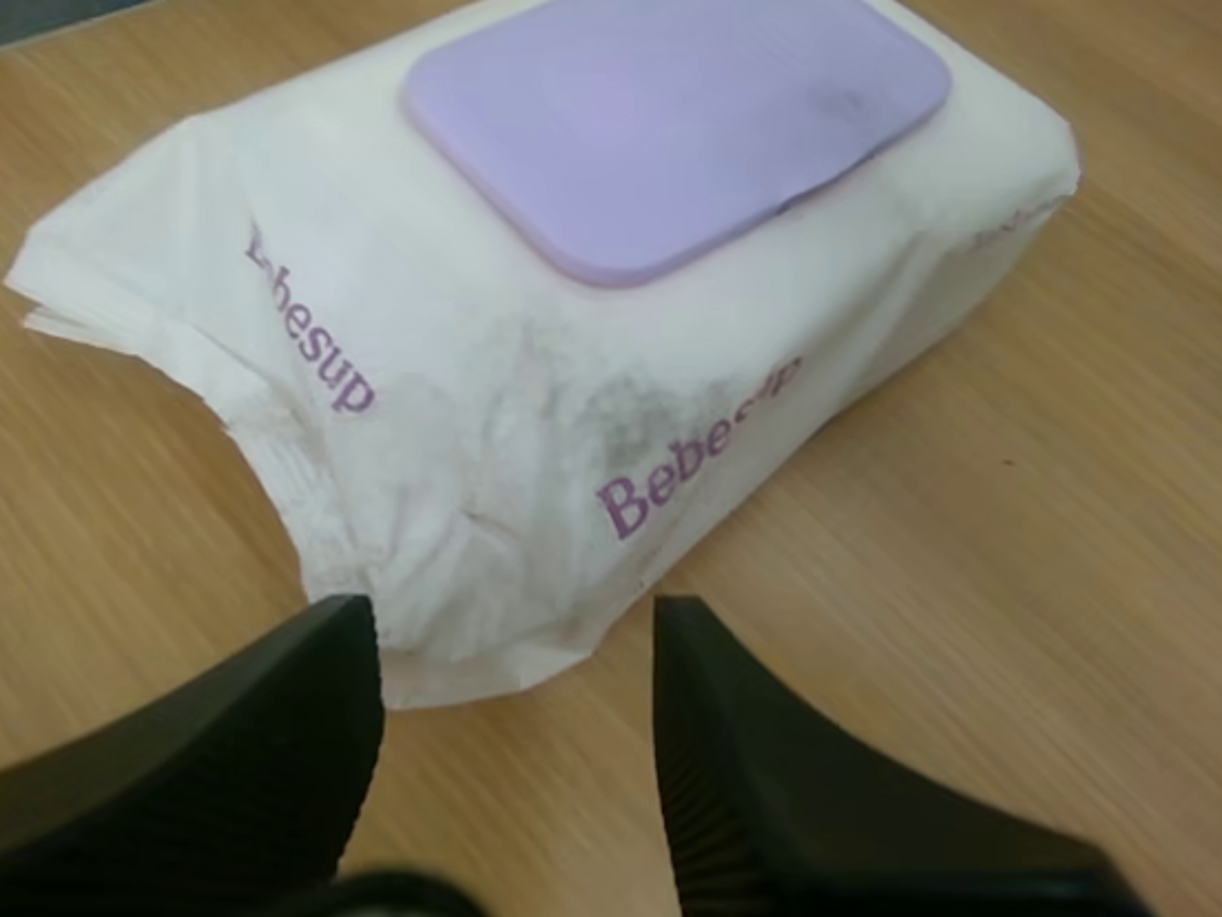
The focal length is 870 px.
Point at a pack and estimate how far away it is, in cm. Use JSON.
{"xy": [550, 386], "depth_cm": 14.2}
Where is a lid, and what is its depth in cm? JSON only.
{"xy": [674, 105], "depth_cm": 17.1}
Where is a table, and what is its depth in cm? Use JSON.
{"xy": [1034, 608], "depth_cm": 21.0}
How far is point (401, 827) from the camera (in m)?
0.161
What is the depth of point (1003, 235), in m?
0.196
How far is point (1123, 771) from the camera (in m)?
0.192
